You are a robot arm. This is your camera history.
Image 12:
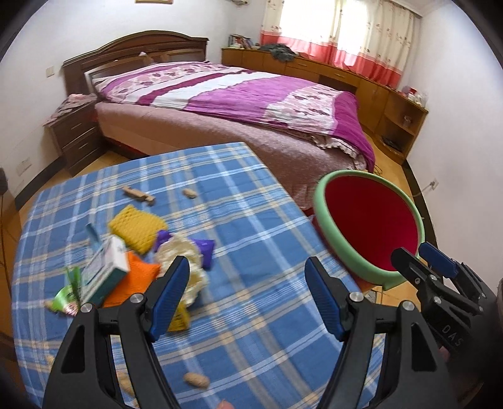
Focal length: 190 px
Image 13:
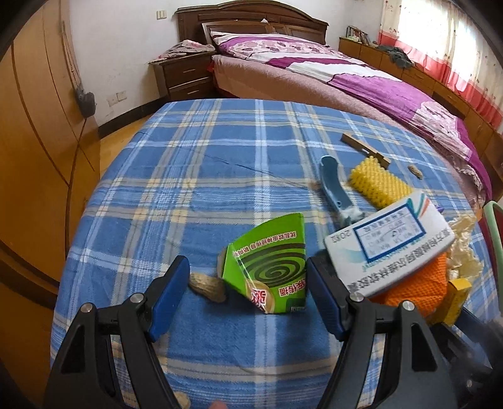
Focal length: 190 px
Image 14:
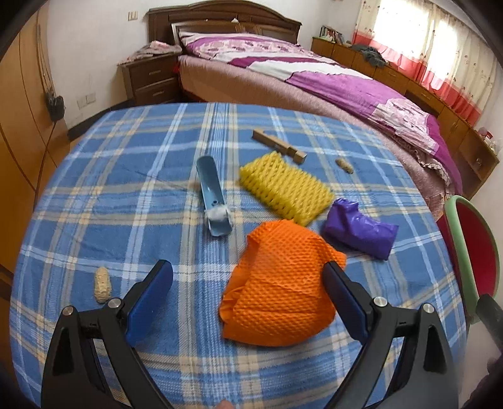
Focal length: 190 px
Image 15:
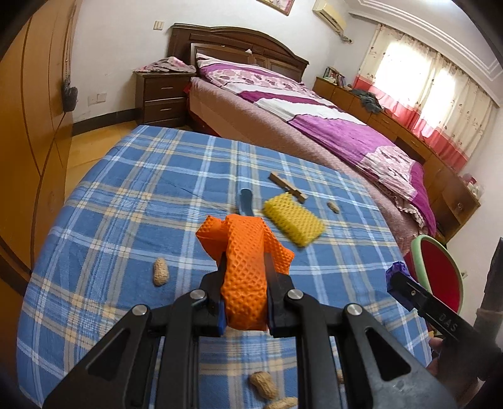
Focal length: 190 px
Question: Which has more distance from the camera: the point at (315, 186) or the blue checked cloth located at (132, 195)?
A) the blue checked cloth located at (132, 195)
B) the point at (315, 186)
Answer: B) the point at (315, 186)

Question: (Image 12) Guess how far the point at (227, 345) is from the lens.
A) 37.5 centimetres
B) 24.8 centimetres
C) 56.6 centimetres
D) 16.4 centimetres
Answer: D) 16.4 centimetres

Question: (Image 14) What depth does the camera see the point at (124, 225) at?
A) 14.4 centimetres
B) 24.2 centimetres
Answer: A) 14.4 centimetres

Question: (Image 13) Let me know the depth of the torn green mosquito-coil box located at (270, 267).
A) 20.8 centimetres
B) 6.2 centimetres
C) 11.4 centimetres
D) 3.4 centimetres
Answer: C) 11.4 centimetres

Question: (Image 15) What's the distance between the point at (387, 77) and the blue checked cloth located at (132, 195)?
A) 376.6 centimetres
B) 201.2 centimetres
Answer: A) 376.6 centimetres

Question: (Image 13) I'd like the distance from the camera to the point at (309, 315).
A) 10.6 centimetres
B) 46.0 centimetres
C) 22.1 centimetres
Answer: A) 10.6 centimetres

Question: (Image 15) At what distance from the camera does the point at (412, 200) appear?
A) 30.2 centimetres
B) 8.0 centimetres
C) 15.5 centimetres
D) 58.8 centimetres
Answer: D) 58.8 centimetres

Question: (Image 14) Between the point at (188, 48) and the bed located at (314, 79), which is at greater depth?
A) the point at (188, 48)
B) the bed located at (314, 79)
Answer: A) the point at (188, 48)

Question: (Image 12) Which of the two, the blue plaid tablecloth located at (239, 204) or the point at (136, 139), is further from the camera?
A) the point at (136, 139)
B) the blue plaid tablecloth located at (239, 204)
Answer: A) the point at (136, 139)

